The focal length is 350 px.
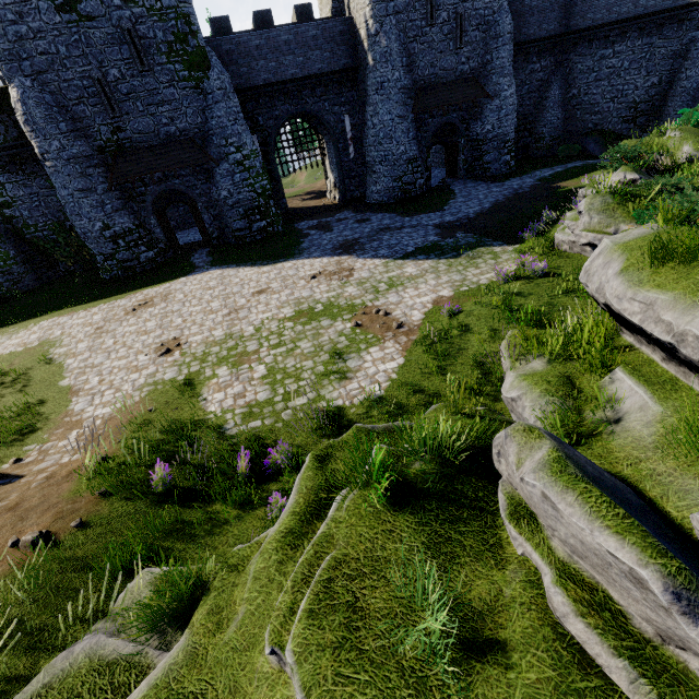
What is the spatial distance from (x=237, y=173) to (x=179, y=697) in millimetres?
24195

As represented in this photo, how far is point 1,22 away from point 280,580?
1045 inches

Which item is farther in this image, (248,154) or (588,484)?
(248,154)

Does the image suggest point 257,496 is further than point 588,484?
Yes

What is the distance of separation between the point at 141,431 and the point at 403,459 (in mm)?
7255

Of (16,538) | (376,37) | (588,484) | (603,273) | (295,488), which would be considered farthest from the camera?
(376,37)

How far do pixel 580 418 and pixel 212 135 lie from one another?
23887 millimetres

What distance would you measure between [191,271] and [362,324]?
530 inches

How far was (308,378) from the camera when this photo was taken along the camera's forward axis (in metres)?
10.3

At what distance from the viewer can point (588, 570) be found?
3.17 meters

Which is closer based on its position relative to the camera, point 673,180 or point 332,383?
point 332,383

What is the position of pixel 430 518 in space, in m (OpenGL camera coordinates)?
(0.94, -1.95, -4.05)

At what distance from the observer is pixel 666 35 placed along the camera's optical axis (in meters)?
23.4

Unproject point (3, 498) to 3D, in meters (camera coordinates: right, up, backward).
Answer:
(-7.24, -3.12, -7.32)

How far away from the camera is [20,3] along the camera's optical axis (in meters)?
16.2

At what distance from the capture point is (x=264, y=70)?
22.6 metres

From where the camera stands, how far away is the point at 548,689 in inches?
103

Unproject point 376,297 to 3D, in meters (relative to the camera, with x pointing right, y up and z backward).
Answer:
(1.04, 2.02, -13.62)

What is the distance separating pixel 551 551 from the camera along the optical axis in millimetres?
3418

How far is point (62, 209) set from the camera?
899 inches

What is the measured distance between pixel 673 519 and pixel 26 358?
65.7 feet

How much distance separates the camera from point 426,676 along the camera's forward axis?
9.22 feet

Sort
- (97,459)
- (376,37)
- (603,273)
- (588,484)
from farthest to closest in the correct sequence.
(376,37)
(97,459)
(603,273)
(588,484)
